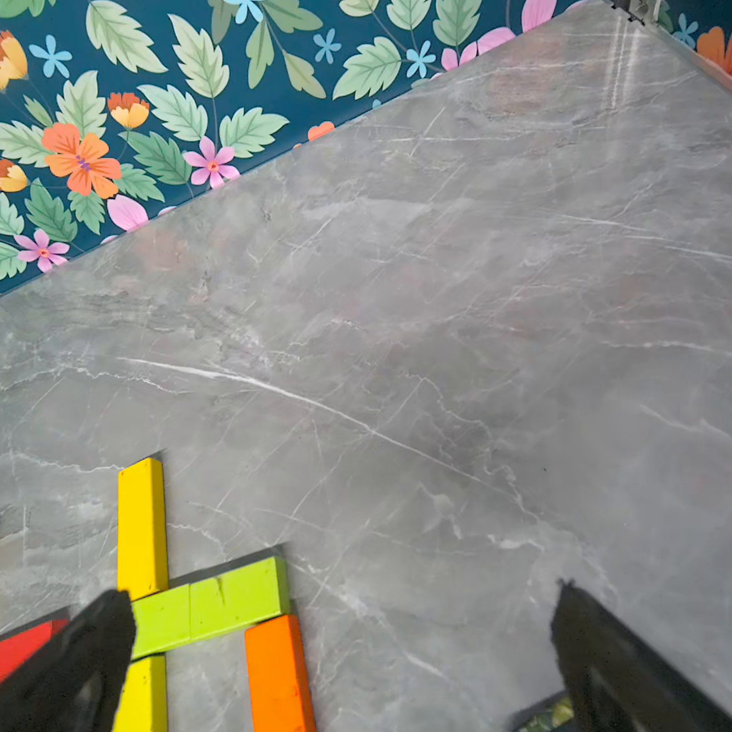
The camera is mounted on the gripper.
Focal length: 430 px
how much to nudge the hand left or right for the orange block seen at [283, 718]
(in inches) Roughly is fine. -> 1 inch left.
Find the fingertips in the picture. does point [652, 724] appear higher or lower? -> In the picture, point [652, 724] appears lower than the fingertips.
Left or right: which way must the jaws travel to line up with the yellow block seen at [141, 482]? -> Left.
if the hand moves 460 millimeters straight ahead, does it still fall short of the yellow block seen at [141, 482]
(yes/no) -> No.
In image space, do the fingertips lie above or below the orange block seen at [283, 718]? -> The fingertips appear above the orange block seen at [283, 718] in the image.
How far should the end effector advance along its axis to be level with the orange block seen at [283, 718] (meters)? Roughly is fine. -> About 0.06 meters.
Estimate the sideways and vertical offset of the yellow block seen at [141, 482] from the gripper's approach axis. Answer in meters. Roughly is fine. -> Go 0.14 meters to the left and 0.13 meters down.
